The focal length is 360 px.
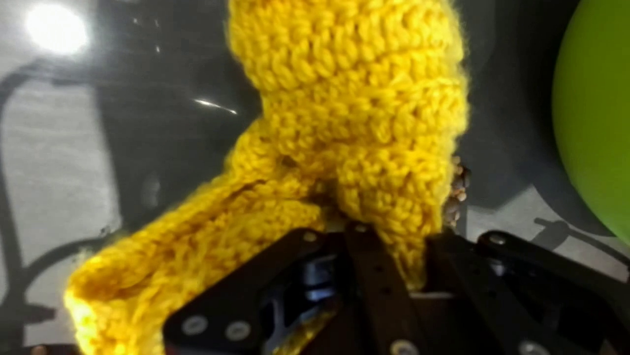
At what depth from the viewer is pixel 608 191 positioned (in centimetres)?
15.4

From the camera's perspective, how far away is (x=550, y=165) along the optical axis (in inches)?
8.38

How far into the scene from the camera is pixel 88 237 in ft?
0.495

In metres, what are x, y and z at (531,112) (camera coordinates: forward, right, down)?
(0.205, 0.122, -0.037)

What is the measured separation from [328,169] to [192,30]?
0.085m

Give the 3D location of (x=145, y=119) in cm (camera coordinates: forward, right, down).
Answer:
(15.2, -7.2, -2.5)

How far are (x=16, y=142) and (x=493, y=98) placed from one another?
0.732 feet

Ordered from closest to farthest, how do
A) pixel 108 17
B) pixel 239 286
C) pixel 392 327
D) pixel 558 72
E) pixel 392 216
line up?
1. pixel 392 327
2. pixel 239 286
3. pixel 392 216
4. pixel 108 17
5. pixel 558 72

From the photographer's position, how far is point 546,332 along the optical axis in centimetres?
7.3

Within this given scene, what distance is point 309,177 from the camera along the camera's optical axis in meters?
0.139

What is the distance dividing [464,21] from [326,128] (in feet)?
0.376

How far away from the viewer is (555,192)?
0.216 meters

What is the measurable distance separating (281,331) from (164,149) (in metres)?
0.095

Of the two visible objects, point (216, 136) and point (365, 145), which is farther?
point (216, 136)

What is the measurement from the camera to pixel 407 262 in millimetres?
123

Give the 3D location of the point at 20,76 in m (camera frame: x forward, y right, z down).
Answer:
(0.140, -0.114, -0.039)

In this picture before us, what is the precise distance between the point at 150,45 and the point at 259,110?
2.03 inches

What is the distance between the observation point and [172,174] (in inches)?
6.17

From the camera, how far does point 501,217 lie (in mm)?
208

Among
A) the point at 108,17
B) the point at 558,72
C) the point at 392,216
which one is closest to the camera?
the point at 392,216

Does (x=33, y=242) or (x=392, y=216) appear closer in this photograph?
(x=392, y=216)

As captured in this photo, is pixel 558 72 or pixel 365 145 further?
pixel 558 72

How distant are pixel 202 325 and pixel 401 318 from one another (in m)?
0.044
